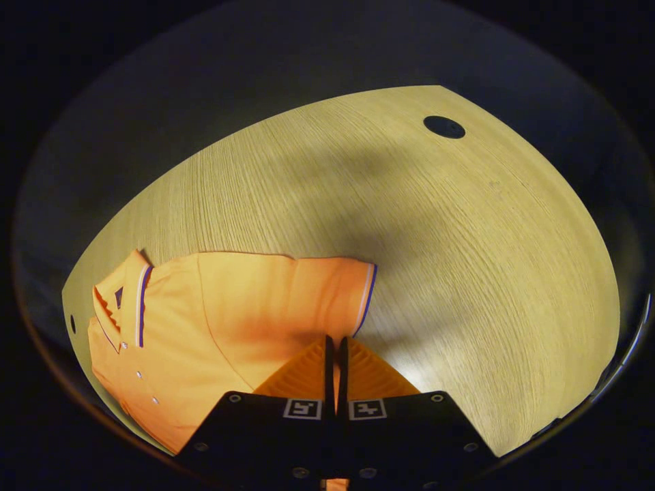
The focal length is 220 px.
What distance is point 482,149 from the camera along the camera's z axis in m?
0.188

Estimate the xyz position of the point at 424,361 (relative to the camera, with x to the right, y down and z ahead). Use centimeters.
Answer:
(7.1, 9.6, 12.6)

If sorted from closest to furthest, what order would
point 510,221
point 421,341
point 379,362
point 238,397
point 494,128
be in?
1. point 238,397
2. point 379,362
3. point 421,341
4. point 510,221
5. point 494,128

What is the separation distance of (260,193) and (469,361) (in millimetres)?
244

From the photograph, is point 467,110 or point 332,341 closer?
point 332,341

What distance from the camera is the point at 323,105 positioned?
0.244 metres

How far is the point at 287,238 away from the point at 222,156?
166 mm

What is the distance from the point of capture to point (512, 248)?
14.3cm

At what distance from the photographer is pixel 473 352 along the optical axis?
12.0 cm

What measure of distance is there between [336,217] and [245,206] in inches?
3.40

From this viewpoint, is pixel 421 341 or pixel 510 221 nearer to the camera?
pixel 421 341

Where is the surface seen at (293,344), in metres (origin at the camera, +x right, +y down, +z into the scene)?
(-0.026, 0.082, 0.143)

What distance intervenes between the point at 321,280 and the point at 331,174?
0.109m

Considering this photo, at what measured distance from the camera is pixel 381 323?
14.0 centimetres

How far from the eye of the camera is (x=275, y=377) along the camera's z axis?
0.090 m

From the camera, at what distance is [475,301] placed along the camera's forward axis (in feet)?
0.443

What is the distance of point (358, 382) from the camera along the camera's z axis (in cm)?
8.6

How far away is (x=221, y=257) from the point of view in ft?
0.554

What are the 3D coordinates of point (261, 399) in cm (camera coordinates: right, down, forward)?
(-2.7, 7.0, 6.3)

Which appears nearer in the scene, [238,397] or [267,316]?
[238,397]

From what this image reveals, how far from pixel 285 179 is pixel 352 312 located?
14.5cm

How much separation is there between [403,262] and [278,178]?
142 mm

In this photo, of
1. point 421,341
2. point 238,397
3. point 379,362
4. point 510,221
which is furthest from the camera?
point 510,221
